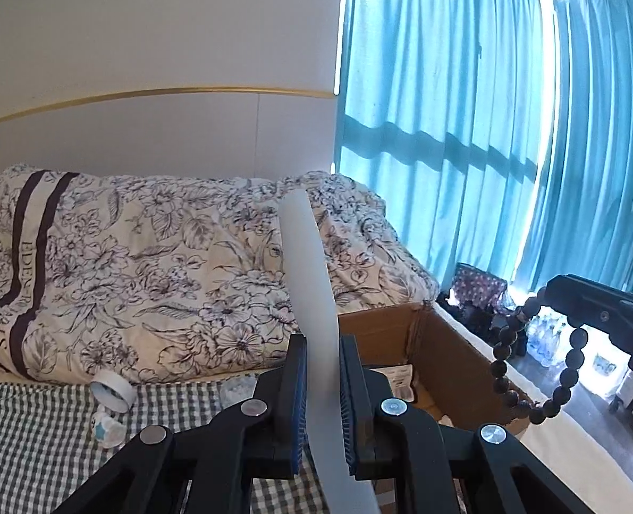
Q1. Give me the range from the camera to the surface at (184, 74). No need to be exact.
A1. ~104 cm

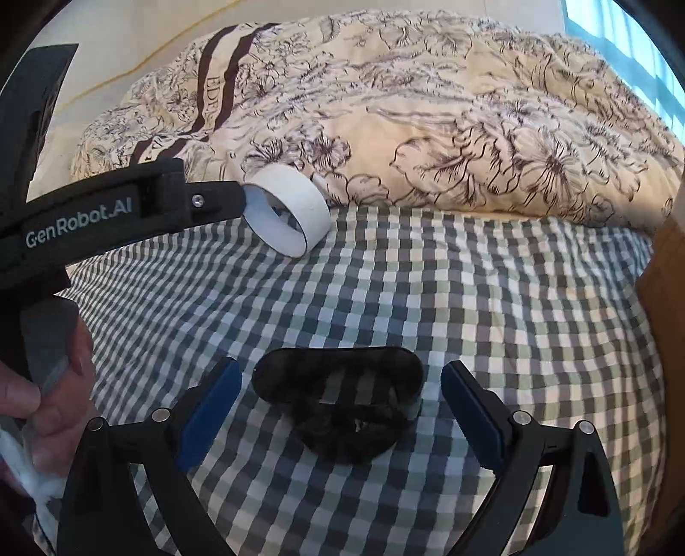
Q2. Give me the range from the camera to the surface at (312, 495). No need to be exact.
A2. ~10 cm

